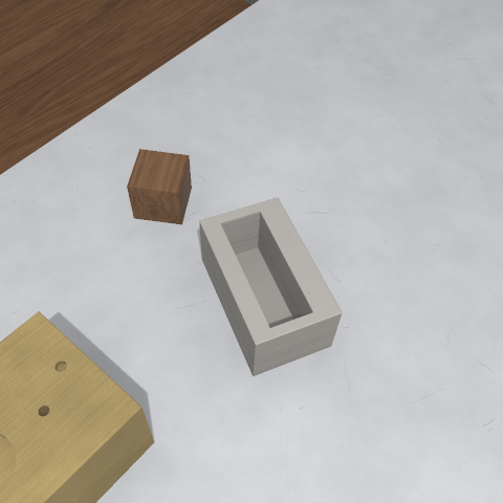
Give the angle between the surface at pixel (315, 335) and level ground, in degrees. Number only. 90
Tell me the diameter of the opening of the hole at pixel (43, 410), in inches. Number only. 0.2
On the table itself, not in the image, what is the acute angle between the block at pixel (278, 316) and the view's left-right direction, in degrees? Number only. 68
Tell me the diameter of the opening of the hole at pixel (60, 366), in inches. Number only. 0.2
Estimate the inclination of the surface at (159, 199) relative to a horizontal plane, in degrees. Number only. 90
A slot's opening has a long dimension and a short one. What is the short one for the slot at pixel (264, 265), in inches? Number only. 1.1
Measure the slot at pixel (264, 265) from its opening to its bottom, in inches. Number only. 1.6
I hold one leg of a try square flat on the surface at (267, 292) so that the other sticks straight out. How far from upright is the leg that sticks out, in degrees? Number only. 0
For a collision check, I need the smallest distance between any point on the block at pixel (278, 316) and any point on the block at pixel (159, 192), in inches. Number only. 1.4
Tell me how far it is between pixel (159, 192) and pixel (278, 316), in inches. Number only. 4.7
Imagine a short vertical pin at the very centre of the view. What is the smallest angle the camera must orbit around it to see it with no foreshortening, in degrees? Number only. 56
